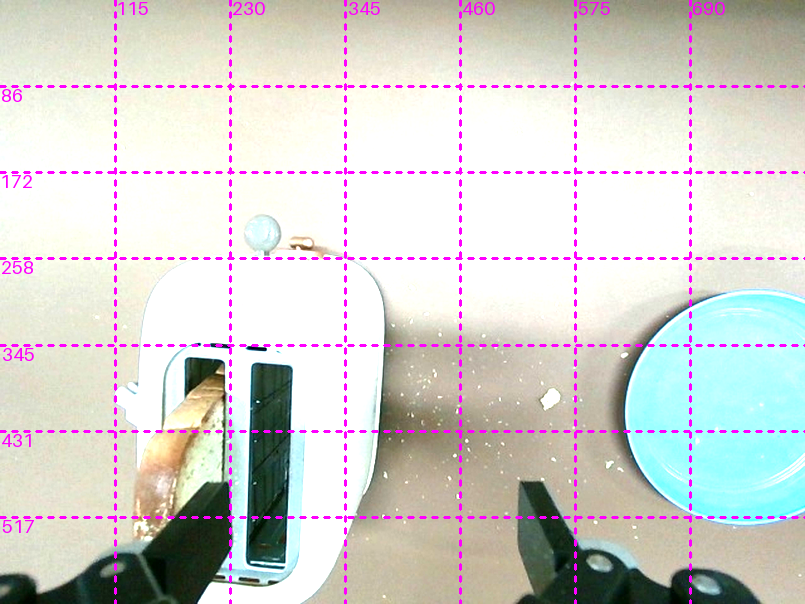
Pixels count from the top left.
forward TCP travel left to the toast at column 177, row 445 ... 8 cm
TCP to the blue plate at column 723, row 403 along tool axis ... 25 cm
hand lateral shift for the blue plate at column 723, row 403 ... right 29 cm
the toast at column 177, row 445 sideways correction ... left 11 cm
